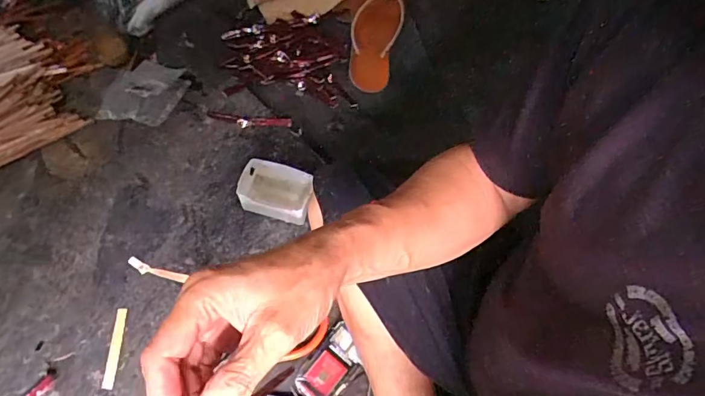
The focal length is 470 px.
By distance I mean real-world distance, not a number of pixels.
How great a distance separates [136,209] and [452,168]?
49.0 centimetres

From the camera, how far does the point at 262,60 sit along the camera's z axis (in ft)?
2.730

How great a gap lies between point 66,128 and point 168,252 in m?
0.309

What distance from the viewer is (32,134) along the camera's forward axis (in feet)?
2.523

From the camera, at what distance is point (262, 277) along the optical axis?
26.9 cm

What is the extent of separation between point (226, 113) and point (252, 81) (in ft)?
0.284

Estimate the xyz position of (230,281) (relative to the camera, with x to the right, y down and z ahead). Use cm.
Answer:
(-6.9, 4.7, 26.6)

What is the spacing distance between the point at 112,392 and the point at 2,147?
0.452 meters

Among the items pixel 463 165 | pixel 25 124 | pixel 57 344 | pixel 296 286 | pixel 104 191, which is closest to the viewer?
pixel 296 286

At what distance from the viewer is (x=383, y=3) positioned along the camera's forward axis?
87.6cm

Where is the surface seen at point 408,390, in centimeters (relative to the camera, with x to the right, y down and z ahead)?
(6.7, 23.2, 56.3)

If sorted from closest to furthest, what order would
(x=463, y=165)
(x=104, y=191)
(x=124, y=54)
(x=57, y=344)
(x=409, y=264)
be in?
(x=409, y=264), (x=463, y=165), (x=57, y=344), (x=104, y=191), (x=124, y=54)

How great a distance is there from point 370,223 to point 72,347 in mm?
498

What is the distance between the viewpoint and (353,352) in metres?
0.639

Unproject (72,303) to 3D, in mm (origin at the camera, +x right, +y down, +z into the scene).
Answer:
(-379, 142, 631)

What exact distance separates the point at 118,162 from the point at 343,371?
1.502 feet

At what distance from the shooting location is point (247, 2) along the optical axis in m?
0.921

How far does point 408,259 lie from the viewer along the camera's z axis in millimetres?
371

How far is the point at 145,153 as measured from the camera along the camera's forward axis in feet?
2.381

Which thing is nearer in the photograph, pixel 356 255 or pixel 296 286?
pixel 296 286

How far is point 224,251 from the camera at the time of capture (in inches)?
26.62

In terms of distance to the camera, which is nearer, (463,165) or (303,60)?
(463,165)
